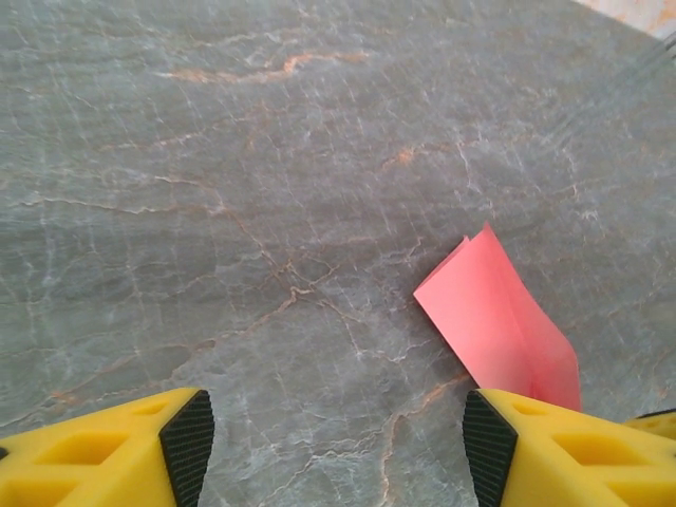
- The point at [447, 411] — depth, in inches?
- 10.1 inches.
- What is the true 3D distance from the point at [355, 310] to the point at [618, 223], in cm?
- 32.0 centimeters.
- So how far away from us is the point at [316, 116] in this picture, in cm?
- 30.8 centimeters.
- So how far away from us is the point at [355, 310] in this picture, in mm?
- 258 millimeters.
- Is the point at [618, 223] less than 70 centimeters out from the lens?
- Yes.
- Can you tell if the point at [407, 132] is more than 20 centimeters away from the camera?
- Yes.
